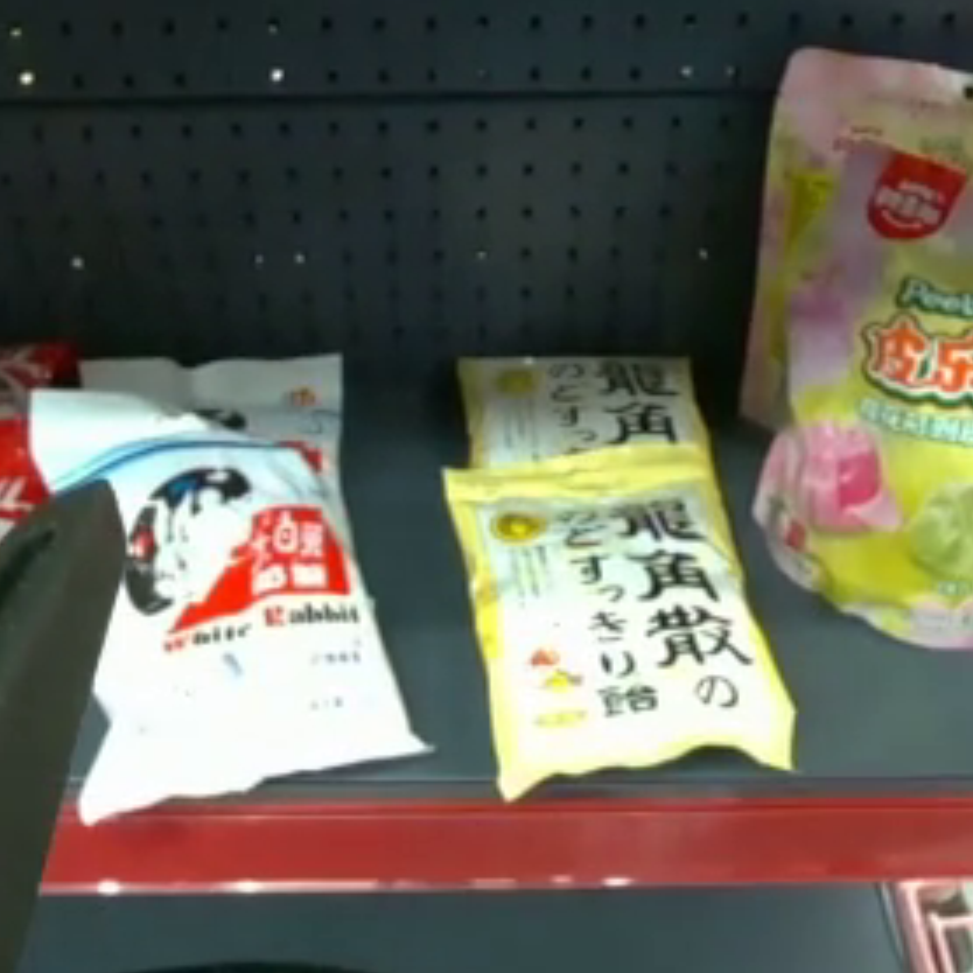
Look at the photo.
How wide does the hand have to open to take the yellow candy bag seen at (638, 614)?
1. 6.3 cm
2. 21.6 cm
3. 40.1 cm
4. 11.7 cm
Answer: 4
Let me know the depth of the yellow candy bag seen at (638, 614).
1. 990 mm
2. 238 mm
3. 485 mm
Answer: 3
